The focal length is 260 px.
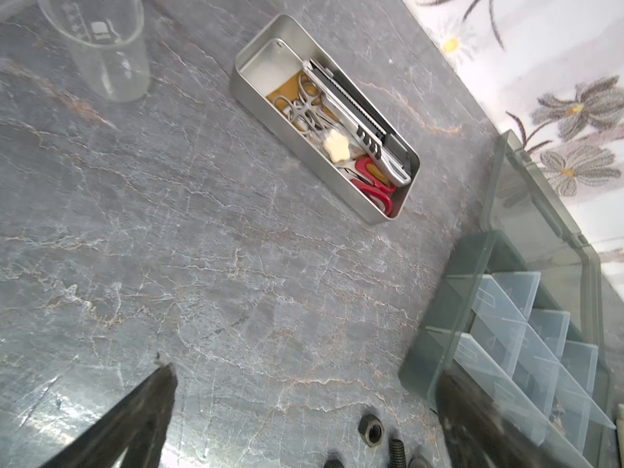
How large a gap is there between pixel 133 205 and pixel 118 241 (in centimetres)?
2.6

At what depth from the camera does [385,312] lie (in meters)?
0.275

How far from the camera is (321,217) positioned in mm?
255

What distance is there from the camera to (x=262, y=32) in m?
0.221

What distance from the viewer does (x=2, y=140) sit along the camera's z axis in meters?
0.159

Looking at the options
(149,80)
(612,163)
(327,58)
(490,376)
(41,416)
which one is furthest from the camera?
(612,163)

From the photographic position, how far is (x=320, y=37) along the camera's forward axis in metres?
0.281

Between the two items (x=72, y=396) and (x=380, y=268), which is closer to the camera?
(x=72, y=396)

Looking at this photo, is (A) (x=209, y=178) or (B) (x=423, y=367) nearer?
(A) (x=209, y=178)

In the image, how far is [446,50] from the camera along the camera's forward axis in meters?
0.387

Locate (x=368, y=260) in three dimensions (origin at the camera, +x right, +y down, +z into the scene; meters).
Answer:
(0.059, 0.026, 0.274)

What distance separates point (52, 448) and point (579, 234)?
71.5cm

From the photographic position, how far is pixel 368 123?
26.8 cm

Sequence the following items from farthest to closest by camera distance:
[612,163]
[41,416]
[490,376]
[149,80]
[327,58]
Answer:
[612,163], [490,376], [327,58], [149,80], [41,416]

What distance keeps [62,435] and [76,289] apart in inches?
3.22

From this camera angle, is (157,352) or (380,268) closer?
(157,352)

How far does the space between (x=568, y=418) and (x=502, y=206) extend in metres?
0.250

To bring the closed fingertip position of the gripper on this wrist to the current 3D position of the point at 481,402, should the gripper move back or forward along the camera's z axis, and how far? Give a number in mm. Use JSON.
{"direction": "back", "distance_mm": 21}

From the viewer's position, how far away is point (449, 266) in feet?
1.058

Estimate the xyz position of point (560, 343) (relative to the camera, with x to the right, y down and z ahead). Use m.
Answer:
(0.289, 0.119, 0.316)

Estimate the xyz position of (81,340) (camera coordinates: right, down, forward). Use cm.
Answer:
(-15.0, 6.5, 16.5)

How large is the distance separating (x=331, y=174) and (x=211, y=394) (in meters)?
0.196

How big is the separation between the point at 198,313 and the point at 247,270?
0.158 feet

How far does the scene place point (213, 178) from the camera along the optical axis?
21.4 centimetres

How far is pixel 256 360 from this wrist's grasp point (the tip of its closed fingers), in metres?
0.132

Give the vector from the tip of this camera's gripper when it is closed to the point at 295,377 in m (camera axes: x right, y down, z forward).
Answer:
(-0.011, 0.065, 0.129)

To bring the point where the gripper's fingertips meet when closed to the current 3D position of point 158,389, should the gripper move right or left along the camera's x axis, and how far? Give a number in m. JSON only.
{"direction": "left", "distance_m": 0.048}
